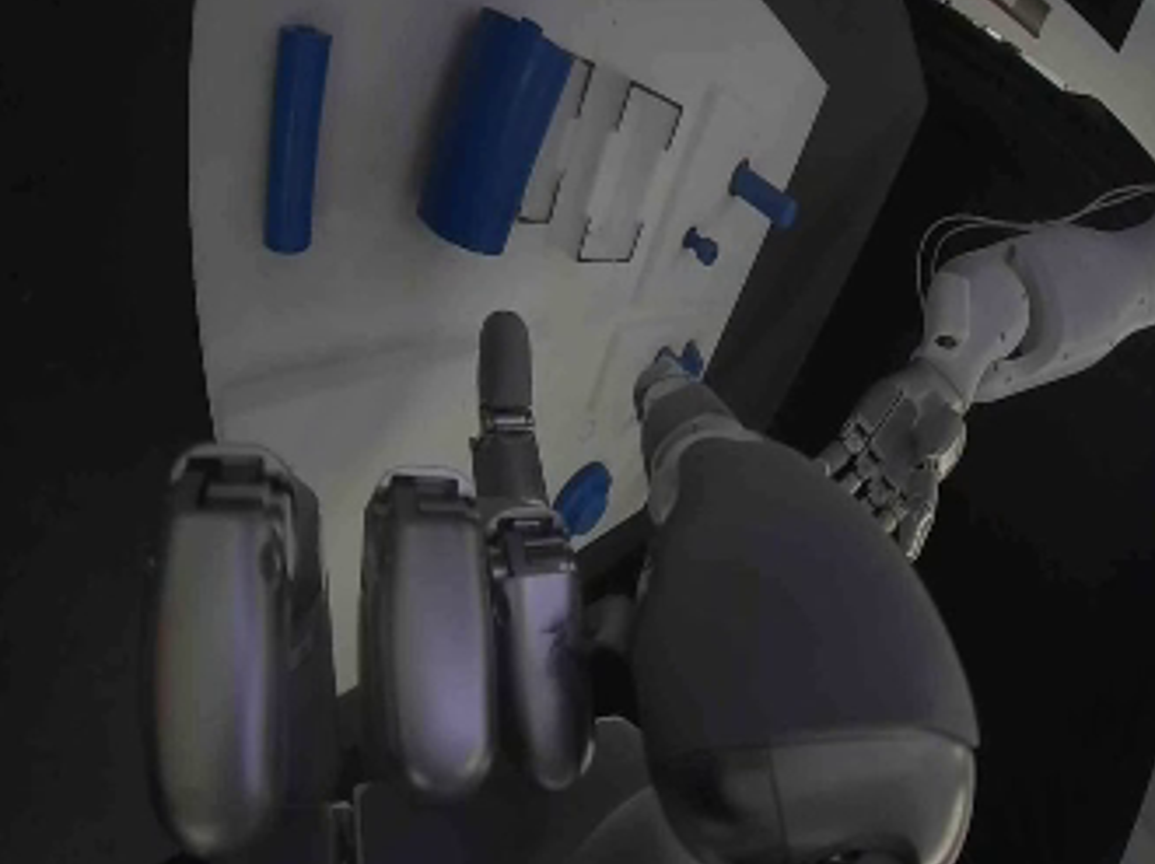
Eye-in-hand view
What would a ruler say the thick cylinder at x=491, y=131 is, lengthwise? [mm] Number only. 60
